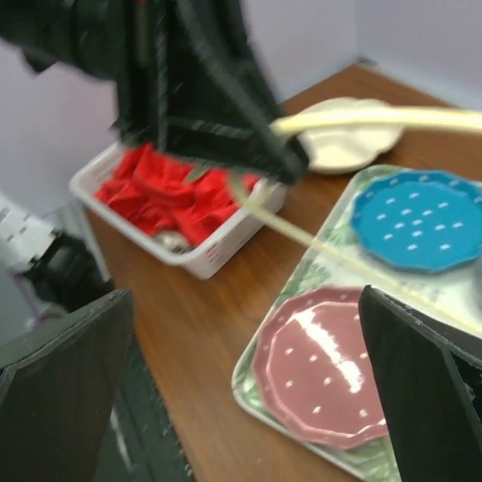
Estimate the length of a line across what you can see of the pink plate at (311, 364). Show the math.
True span ~ 18.1 cm
Opposite edges: (300, 295), (328, 444)
Span in the image = sqrt((328 - 300)**2 + (444 - 295)**2) = 152 px
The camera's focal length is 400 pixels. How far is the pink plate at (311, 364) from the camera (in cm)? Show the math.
Distance = focal length * true span / span in the image = 400 * 18.1 / 152 = 47.6 cm
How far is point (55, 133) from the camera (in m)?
0.716
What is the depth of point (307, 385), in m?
0.459
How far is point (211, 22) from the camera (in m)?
0.191
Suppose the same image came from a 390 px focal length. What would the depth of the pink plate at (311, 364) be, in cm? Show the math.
Distance = focal length * true span / span in the image = 390 * 18.1 / 152 = 46.4 cm
